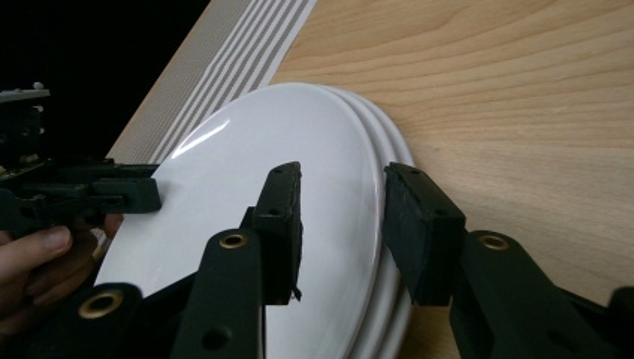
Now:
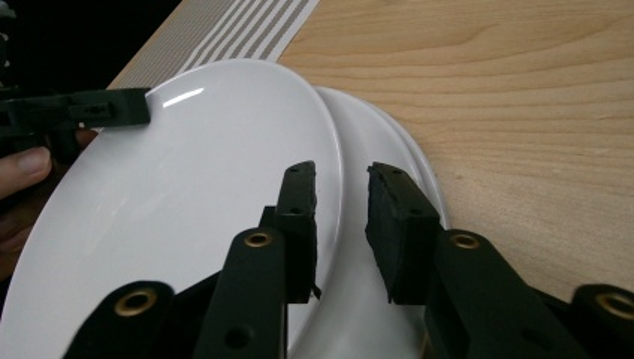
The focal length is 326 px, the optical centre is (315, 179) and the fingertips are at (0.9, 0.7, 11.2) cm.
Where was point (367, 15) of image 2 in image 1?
[355, 14]
